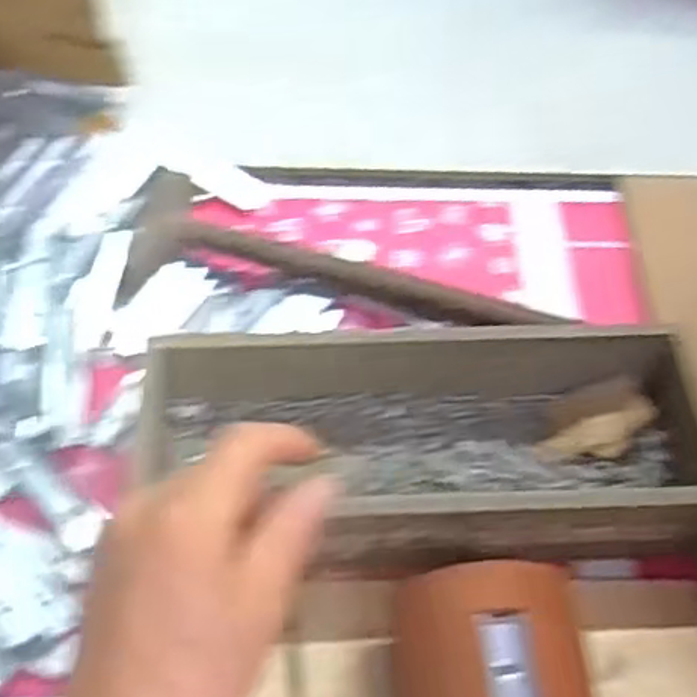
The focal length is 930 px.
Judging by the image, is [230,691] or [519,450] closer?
[230,691]

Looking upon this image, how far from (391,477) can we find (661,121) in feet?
1.163

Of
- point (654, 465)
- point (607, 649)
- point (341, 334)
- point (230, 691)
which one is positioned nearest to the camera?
point (230, 691)

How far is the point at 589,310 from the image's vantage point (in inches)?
22.62

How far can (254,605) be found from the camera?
1.069 feet

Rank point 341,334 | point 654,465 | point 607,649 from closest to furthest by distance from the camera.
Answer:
point 607,649 → point 654,465 → point 341,334

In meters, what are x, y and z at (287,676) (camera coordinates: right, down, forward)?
(-0.028, 0.147, 0.437)

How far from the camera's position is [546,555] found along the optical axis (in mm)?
443

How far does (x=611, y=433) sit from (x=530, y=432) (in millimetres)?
42

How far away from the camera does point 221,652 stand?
12.27 inches

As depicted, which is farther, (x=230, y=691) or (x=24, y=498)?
(x=24, y=498)

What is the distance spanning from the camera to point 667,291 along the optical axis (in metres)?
0.562

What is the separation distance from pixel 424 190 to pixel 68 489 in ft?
0.999

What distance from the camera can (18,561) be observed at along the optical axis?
444 millimetres

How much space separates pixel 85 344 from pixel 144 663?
0.818 ft

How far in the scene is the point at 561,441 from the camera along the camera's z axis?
50.8cm

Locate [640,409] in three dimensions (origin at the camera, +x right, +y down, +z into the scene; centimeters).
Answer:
(15.6, 3.1, 50.8)

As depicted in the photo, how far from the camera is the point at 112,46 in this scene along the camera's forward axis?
0.590 m

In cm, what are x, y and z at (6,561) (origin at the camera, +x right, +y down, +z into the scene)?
(-16.1, 9.9, 44.3)

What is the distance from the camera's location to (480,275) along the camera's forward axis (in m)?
0.583

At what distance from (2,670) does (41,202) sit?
0.901ft

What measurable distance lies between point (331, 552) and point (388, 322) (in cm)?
15.9

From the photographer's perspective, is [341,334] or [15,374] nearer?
[15,374]
